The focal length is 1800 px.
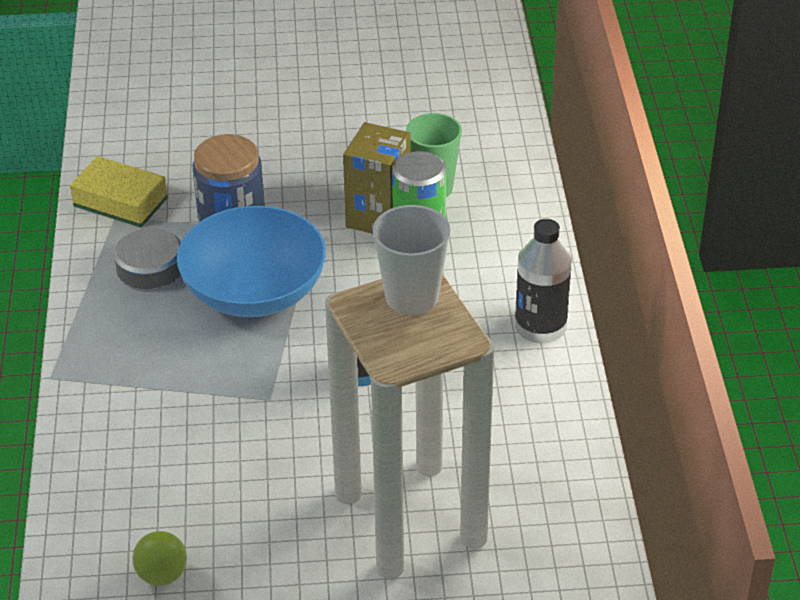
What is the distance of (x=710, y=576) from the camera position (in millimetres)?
1950

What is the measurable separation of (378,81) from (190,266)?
48.5 centimetres

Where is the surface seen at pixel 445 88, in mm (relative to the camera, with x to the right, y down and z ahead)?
(64, -297, 2530)

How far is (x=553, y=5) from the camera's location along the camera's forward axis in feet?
12.93

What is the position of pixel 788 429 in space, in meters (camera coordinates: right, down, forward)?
(0.648, 0.216, 3.003)

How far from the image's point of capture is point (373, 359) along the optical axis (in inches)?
67.79

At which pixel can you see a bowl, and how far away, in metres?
[251,260], 2.254 metres

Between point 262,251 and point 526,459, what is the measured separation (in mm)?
464

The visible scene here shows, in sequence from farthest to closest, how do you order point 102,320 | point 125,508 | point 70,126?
point 70,126 > point 102,320 > point 125,508

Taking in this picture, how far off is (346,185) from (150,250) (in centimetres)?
25.7

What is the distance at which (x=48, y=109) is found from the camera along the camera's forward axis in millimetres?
3426

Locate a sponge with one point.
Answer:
[119, 191]

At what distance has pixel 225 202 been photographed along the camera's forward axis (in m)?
2.25

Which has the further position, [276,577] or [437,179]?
[437,179]

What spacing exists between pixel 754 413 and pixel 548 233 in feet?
3.59

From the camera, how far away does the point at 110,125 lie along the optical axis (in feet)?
8.12

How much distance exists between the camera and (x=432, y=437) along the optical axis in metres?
1.95

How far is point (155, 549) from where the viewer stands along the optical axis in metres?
1.85

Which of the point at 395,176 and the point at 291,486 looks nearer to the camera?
the point at 291,486
